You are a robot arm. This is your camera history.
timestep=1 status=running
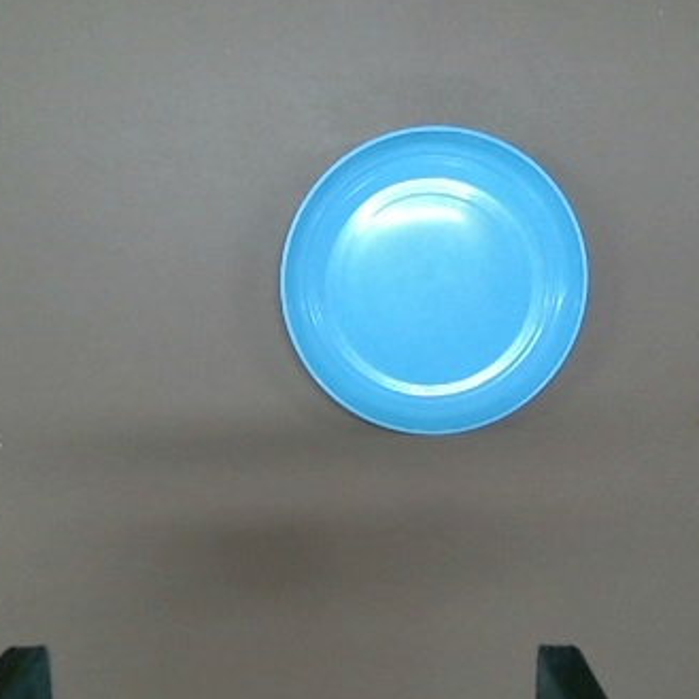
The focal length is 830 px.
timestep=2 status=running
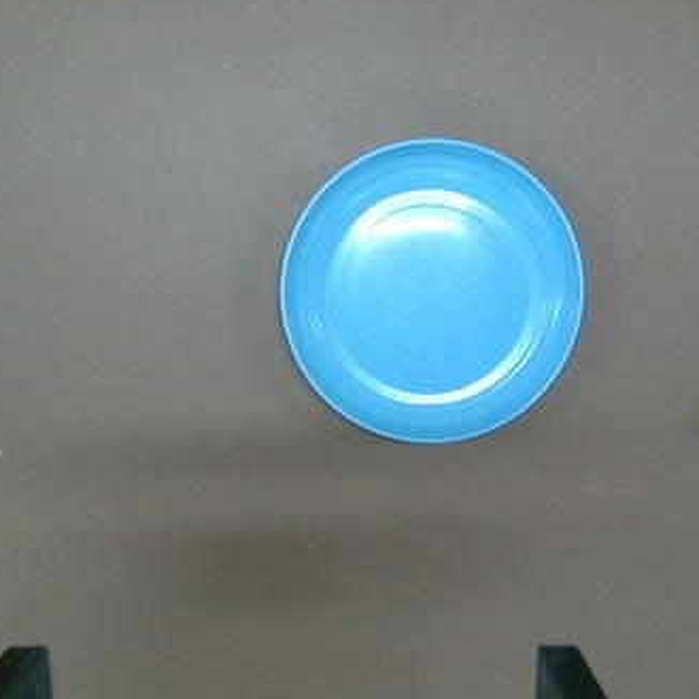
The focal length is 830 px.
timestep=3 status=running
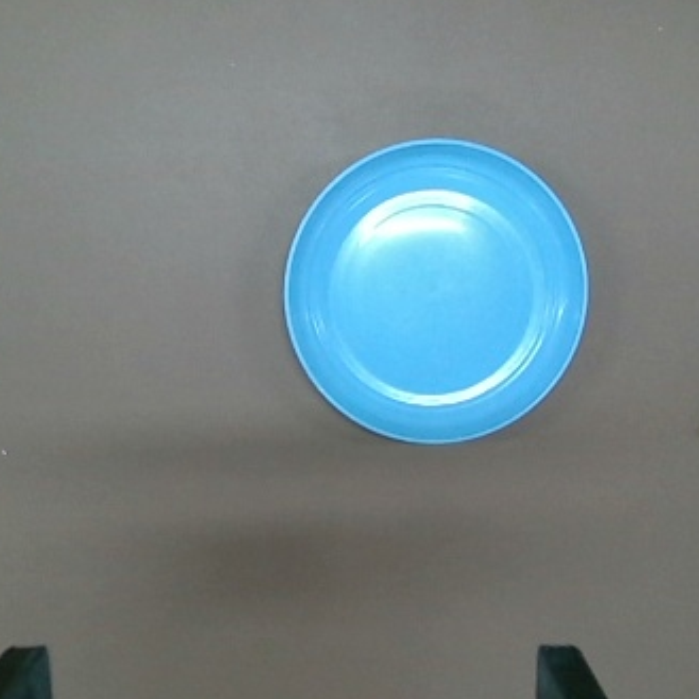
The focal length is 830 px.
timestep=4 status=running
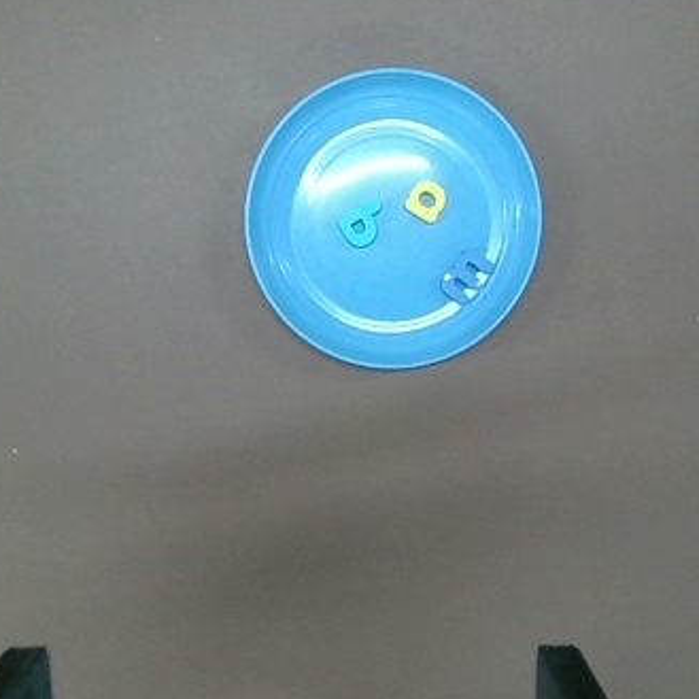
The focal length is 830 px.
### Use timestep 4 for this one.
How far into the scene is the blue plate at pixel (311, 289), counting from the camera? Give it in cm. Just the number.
56.5

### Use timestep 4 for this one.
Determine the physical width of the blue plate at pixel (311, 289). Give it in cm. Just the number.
19.9

